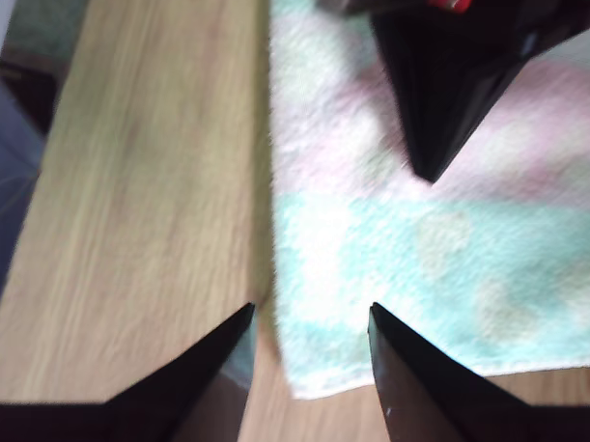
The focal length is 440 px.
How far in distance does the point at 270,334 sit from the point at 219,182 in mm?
70

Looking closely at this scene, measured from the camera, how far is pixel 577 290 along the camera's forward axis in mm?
216

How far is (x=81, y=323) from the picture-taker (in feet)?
0.58

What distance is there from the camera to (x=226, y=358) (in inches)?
3.79

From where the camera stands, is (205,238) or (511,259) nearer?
(205,238)

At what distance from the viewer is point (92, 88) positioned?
0.610 ft

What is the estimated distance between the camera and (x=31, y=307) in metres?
0.17

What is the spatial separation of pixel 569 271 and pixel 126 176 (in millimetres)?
217

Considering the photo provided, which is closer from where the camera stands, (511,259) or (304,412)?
(304,412)

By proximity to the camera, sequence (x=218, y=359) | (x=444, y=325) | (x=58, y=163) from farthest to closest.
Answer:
(x=444, y=325) → (x=58, y=163) → (x=218, y=359)

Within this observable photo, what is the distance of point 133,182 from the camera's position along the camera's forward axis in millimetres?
186

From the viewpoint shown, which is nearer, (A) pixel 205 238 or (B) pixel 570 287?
(A) pixel 205 238

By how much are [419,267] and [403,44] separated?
102 millimetres

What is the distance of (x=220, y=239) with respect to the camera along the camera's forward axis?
0.627ft

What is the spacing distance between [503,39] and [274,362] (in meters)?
0.15

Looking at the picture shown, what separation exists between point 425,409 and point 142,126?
0.16 metres

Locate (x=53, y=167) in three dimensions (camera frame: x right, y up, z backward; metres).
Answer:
(-0.097, 0.022, -0.180)

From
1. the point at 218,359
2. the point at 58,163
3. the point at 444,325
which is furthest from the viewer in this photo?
the point at 444,325

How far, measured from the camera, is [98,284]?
0.588 ft

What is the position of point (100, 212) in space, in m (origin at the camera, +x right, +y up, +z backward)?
(-0.080, 0.003, -0.182)

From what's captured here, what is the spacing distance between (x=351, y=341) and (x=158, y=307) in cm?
8.4

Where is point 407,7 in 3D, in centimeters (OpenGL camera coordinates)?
(3.4, 6.5, -13.3)

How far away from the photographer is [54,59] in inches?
7.36
